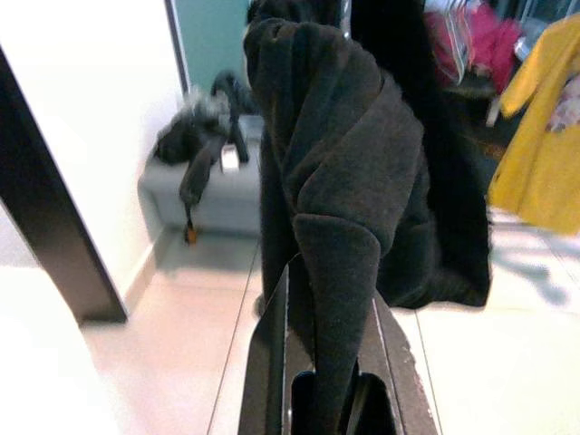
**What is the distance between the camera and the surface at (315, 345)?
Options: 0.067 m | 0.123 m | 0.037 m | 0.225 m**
0.067 m

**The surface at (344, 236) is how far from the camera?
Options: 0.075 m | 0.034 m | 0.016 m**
0.075 m

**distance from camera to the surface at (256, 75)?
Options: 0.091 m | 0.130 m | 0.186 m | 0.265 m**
0.130 m

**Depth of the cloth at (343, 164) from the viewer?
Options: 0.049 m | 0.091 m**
0.091 m

